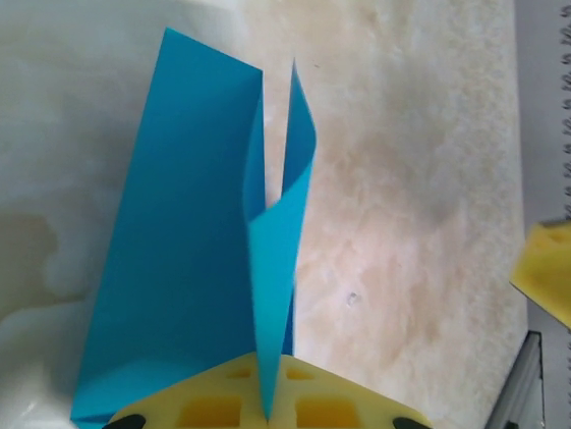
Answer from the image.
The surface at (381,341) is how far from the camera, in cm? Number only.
23.0

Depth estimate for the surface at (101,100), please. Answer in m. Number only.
0.106

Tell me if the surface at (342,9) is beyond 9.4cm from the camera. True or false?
true

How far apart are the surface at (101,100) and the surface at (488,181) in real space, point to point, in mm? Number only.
392

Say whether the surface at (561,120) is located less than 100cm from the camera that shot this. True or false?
true

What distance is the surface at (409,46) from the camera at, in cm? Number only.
26.3

